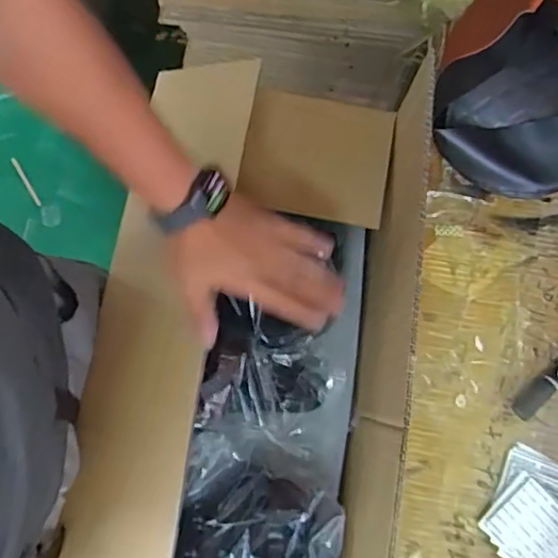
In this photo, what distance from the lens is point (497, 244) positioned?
647 millimetres

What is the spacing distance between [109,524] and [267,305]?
0.903ft

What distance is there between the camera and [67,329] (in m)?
0.558

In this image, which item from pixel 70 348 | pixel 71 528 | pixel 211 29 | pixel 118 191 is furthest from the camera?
pixel 118 191

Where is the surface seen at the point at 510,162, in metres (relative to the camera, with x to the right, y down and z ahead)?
(0.247, -0.124, 0.627)

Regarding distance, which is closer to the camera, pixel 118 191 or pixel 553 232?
pixel 553 232

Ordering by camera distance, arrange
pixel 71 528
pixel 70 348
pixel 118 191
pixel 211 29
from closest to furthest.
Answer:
pixel 70 348
pixel 71 528
pixel 211 29
pixel 118 191

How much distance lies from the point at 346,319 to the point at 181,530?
30.8 cm

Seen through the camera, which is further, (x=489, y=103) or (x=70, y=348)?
(x=489, y=103)

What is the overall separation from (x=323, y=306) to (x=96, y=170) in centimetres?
111.3

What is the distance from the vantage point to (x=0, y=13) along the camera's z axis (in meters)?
0.361

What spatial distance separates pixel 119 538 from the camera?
24.33 inches

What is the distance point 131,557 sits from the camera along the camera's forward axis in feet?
2.003

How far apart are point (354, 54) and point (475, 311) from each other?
0.528m

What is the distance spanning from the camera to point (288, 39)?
974 millimetres

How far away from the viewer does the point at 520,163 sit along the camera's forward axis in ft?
2.055

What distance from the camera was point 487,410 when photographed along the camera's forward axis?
622 mm

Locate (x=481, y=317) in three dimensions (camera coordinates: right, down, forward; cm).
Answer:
(21.6, 4.1, 63.6)

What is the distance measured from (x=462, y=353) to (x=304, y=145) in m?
0.284

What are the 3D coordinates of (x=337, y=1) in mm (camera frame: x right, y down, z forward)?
(83, -399, 841)

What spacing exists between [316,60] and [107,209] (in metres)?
0.757

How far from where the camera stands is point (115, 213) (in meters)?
1.535

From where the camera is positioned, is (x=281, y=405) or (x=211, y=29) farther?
(x=211, y=29)
